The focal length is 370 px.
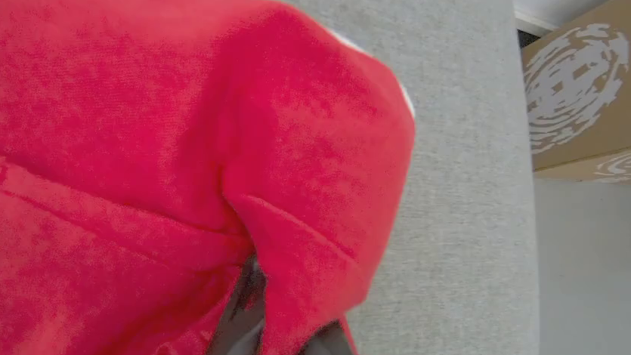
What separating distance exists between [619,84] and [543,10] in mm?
225

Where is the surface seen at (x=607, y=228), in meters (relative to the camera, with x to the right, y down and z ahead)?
(0.614, 0.109, 0.817)

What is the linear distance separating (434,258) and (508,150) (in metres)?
0.089

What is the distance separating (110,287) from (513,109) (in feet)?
0.801

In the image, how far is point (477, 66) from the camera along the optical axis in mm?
234

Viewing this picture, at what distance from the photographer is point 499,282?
0.218 m

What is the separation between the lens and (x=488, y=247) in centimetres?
21.7

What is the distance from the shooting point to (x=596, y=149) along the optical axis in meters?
0.616

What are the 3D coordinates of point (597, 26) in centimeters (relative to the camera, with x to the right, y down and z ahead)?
(43.7, -23.3, 62.5)

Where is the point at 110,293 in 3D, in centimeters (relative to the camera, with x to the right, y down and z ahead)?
(-6.2, 3.5, 10.3)

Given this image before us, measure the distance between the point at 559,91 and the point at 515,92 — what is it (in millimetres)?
521

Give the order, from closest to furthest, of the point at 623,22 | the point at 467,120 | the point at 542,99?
the point at 467,120 < the point at 623,22 < the point at 542,99

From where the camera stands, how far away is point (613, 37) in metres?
0.603

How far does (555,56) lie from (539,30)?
0.406ft

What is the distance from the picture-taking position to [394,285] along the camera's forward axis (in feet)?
0.592

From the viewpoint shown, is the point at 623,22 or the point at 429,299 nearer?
the point at 429,299

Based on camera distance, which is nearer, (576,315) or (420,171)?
(420,171)

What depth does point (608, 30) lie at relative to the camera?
610 mm

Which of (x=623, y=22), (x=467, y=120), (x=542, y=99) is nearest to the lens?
(x=467, y=120)

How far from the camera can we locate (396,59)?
201mm

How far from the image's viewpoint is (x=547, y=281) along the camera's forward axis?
2.289ft

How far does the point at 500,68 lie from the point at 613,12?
1.708 feet

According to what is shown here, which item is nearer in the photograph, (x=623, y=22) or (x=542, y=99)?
(x=623, y=22)
